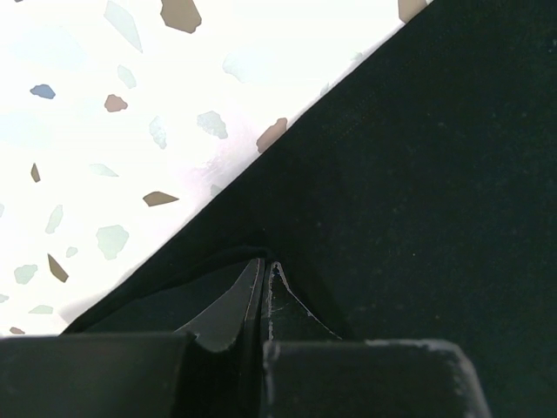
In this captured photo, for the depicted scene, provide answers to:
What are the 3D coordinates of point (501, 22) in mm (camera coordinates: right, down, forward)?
(100, -87, 154)

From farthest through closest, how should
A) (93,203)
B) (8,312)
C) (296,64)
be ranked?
(8,312)
(93,203)
(296,64)

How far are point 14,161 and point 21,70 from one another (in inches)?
1.81

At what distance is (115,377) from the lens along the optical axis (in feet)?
0.101

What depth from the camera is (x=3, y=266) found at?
192mm

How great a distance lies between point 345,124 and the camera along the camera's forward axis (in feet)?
0.549

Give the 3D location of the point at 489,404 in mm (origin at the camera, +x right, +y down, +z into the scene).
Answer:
(134, 125, 218)

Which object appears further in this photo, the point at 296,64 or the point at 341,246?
the point at 341,246

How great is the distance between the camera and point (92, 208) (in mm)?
182

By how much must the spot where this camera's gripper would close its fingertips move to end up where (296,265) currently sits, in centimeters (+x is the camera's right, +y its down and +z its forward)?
(1.5, 0.5, 4.1)

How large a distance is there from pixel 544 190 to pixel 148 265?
21.8 cm

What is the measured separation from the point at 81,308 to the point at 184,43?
0.161m

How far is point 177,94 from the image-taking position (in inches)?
6.48

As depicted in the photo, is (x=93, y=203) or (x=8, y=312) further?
(x=8, y=312)

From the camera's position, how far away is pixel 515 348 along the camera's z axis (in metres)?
0.206

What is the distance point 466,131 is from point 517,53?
4.0cm

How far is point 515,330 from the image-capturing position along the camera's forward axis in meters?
0.202

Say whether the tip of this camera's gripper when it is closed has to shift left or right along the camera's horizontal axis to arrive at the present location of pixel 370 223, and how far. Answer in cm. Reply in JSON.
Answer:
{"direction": "right", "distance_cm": 5.4}

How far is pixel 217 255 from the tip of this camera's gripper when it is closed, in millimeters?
48

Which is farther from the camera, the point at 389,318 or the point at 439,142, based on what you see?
the point at 389,318

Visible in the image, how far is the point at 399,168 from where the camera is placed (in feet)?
0.570

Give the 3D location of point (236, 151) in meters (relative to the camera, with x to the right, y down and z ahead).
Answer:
(-0.024, -0.031, 0.173)

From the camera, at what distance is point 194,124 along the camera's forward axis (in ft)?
0.554

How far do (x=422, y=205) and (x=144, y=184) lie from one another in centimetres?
14.8

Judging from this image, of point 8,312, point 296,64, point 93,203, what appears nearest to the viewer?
point 296,64

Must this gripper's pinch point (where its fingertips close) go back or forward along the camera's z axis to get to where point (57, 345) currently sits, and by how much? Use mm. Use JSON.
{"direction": "back", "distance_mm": 115}
